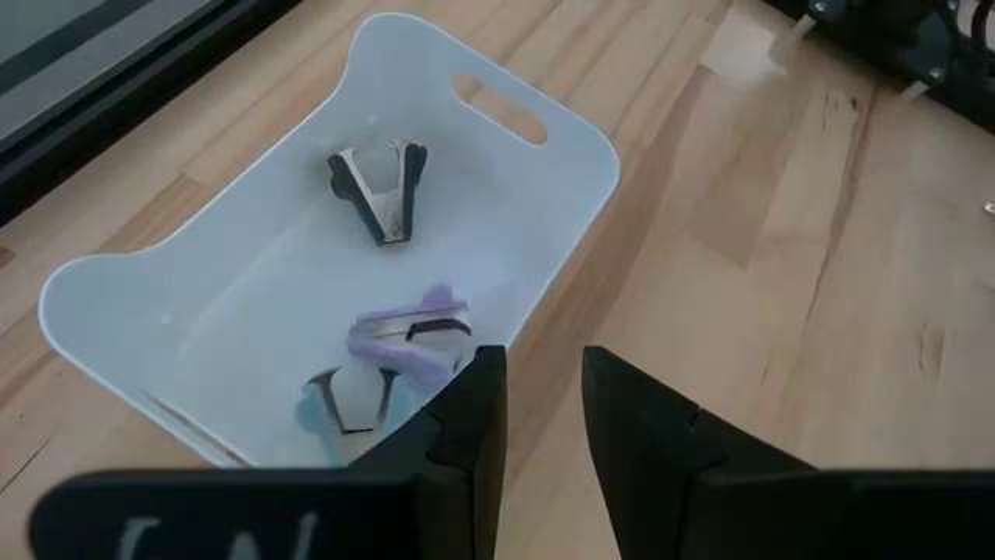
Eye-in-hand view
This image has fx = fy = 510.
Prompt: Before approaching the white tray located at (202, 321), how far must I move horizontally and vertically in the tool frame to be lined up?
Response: 153 mm to the left and 42 mm down

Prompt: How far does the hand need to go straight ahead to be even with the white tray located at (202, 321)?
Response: 121 mm

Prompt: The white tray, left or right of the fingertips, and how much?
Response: 153 mm to the left

